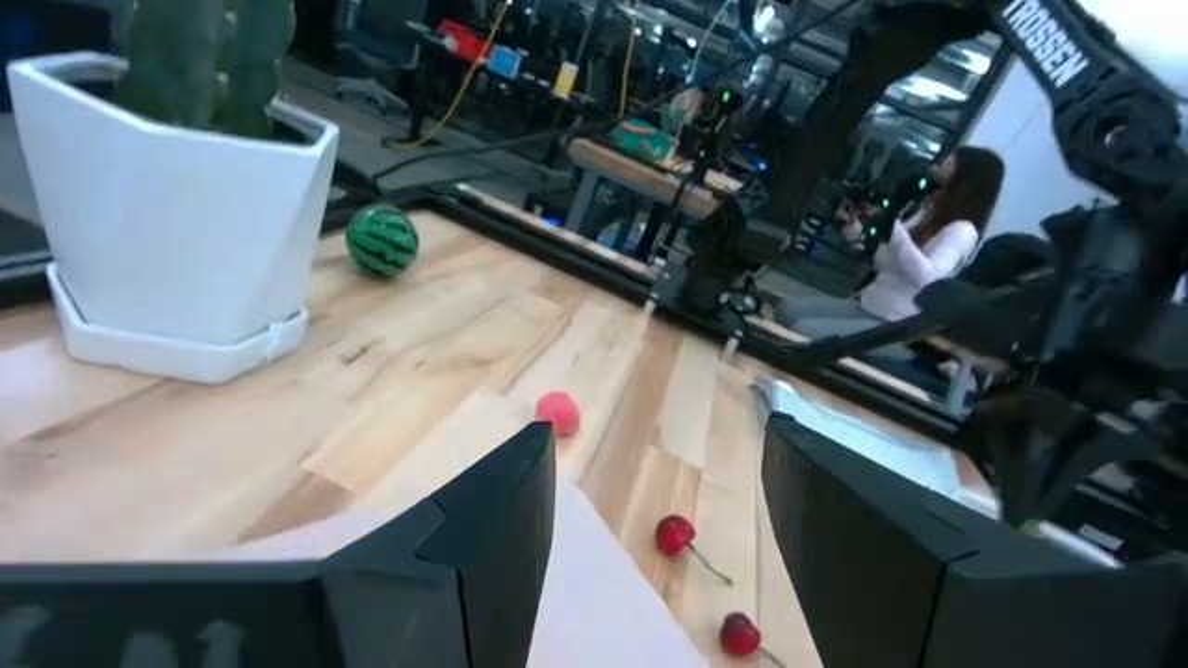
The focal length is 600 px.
how wide would u say the green striped ball at pixel <381, 232> is
Give it in millimetres. Reply in plain English.
=> roughly 59 mm
For the red fruit at pixel <554, 407> and the green striped ball at pixel <381, 232>, which is farther from the camera? Reply in plain English.
=> The green striped ball.
